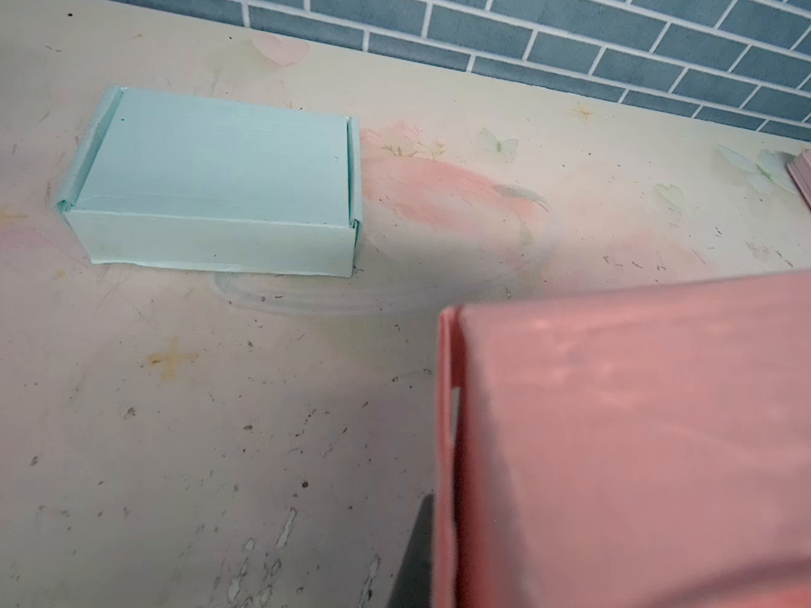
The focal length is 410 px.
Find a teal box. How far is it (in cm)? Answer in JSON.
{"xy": [202, 184], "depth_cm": 24.6}
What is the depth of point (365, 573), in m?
0.198
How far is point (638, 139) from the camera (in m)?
0.495
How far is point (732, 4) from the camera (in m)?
0.484
